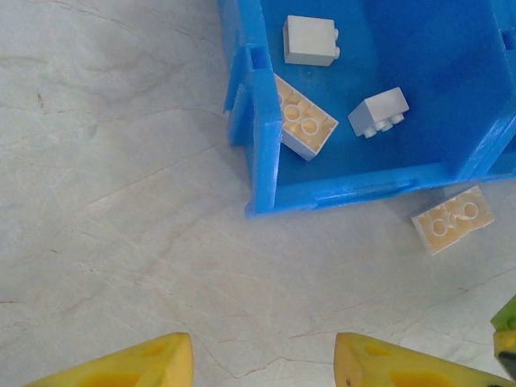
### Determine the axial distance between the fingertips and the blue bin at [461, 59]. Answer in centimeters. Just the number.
17.0

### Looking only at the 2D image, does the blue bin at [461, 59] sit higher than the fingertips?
yes

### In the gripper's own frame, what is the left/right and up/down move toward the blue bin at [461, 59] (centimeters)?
right: 12.4 / up: 6.5

